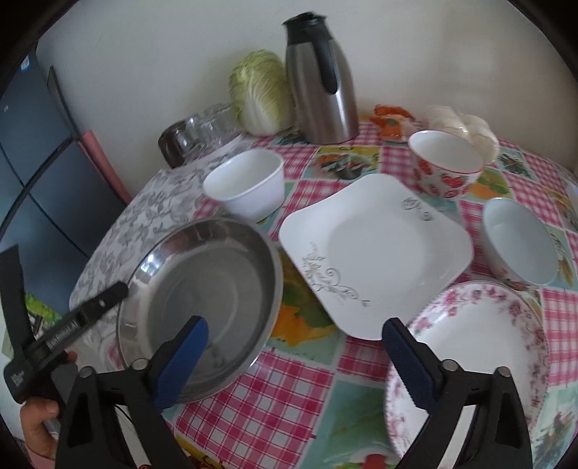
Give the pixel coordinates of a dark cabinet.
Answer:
[32,180]

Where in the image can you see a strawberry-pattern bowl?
(448,166)

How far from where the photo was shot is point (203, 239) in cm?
29.4

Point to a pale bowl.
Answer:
(520, 245)

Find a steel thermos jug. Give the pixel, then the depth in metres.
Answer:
[321,79], 0.264 metres

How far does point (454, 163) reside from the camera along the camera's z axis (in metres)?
0.254

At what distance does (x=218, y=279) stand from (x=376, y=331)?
0.190 metres

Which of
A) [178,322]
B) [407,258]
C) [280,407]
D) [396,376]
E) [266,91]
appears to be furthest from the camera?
[266,91]

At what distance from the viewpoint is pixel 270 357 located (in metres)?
0.190

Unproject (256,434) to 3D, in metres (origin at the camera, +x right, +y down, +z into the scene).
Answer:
(-0.031, 0.156, 0.144)

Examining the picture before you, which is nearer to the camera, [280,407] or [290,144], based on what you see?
[280,407]

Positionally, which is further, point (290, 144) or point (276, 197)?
point (290, 144)

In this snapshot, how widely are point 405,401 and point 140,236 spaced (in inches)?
19.49

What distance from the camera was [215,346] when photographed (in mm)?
207

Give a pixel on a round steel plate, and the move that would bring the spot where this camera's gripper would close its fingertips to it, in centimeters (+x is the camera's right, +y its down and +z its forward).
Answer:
[202, 299], offset (-10.9, 1.8, 11.9)

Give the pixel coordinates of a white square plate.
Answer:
(375, 252)

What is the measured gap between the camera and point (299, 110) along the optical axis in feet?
1.218

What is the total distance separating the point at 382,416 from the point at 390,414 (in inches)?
1.01

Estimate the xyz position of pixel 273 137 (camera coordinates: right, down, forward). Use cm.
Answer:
(-4.7, -27.6, 47.5)

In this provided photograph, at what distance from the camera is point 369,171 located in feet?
1.031

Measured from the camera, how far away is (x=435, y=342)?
0.154 meters

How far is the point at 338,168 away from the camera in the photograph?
33.3 cm

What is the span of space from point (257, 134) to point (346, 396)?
526mm
